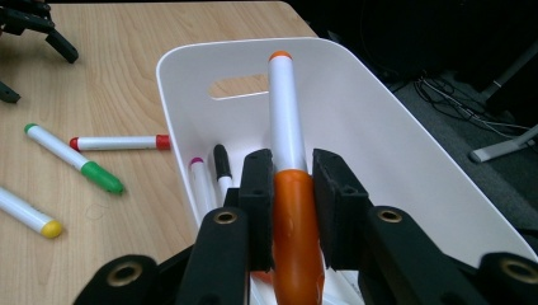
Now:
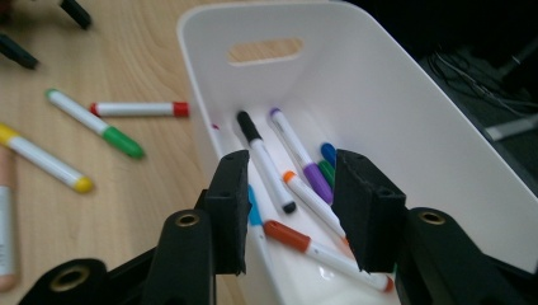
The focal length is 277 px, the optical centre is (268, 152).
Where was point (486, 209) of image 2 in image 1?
[473, 246]
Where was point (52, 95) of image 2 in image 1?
[32, 131]
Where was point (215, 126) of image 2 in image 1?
[199, 159]
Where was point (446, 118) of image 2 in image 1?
[427, 153]
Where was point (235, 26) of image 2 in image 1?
[216, 62]
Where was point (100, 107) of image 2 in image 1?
[81, 141]
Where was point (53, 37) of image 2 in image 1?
[38, 71]
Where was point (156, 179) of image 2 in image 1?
[136, 216]
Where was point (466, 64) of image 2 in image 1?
[451, 88]
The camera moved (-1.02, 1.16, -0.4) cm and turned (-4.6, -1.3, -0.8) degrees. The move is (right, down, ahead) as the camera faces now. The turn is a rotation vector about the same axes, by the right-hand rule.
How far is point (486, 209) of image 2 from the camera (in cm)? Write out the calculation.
Same point in image 1: (473, 246)
Lens distortion: small
Corrected for the turn = (473, 246) rotated by (4.6, 1.3, 0.8) degrees = (477, 226)
Shift in y = 226 - 209 = 17 px
Pixels from centre = 226 - 152 = 74 px
Depth = (focal length * move down - pixels from centre * move ahead) / shift = (277 * 1.16 - 74 * (-0.4)) / 17 = (321.32 - (-29.6)) / 17 = 350.92 / 17 = 20.6 cm
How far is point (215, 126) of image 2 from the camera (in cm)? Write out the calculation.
Same point in image 1: (199, 159)
Lens distortion: small
Corrected for the turn = (199, 159) rotated by (4.6, 1.3, 0.8) degrees = (206, 136)
Shift in y = 136 - 126 = 10 px
Pixels from centre = 136 - 152 = -16 px
Depth = (focal length * move down - pixels from centre * move ahead) / shift = (277 * 1.16 - (-16) * (-0.4)) / 10 = (321.32 - 6.4) / 10 = 314.92 / 10 = 31.5 cm
